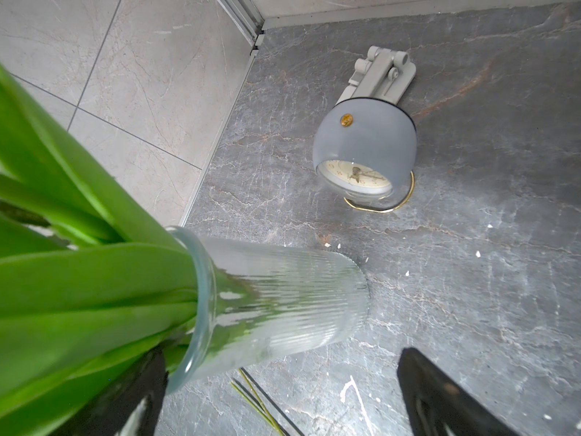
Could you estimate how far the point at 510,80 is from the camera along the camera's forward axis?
22.5cm

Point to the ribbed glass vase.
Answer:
[282, 302]

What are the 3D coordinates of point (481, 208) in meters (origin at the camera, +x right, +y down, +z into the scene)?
(0.167, -0.007, 0.216)

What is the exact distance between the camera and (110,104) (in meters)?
0.36

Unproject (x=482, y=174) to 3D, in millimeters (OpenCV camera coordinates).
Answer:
(172, -36, 221)

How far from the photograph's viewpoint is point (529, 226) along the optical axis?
198 mm

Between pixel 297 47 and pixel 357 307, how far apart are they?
36.0 centimetres

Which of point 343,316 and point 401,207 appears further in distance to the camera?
point 401,207

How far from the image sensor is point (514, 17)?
234 millimetres

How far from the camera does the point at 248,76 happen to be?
1.398ft

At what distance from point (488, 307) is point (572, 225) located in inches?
3.22

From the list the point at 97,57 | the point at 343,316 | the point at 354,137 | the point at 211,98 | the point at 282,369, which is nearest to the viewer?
the point at 354,137

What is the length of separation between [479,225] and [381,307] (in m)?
0.11

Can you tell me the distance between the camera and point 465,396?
0.230 ft

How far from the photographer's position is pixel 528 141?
21.0cm

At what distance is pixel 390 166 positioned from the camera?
0.619 ft

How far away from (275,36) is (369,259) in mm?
374

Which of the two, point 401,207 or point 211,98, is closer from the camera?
point 401,207
